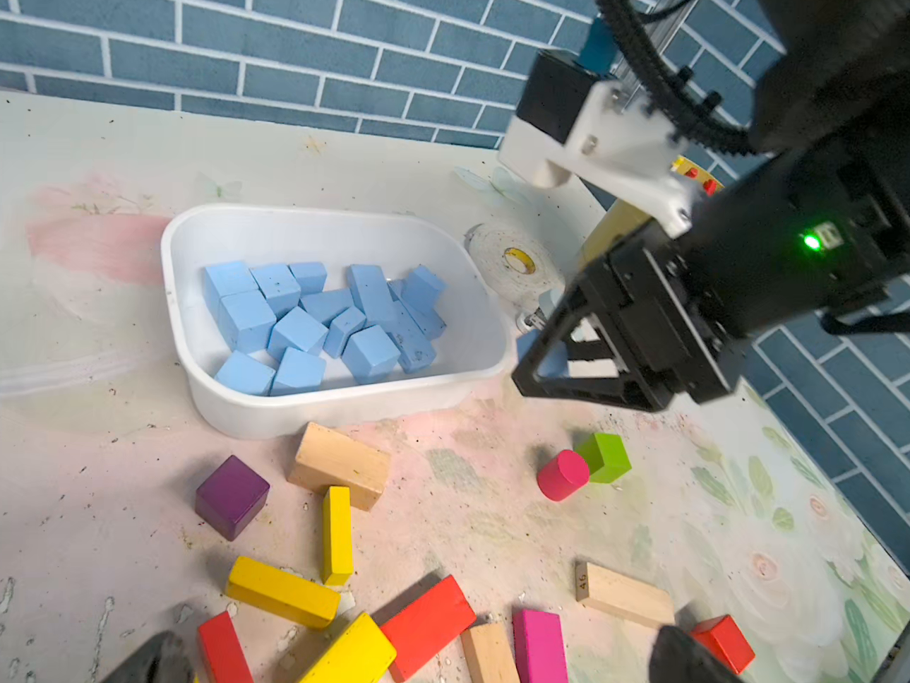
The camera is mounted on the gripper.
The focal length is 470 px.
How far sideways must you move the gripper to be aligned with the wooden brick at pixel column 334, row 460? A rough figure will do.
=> left by 52 millimeters
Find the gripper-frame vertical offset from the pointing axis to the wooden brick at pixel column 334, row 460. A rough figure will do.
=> down by 100 millimeters
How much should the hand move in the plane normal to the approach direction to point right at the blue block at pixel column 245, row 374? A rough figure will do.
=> left by 113 millimeters, down by 59 millimeters
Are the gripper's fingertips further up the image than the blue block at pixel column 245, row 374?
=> no
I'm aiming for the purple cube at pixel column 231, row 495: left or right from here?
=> left
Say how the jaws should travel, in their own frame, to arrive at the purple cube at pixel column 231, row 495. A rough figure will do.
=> left by 104 millimeters, down by 94 millimeters, forward by 146 millimeters
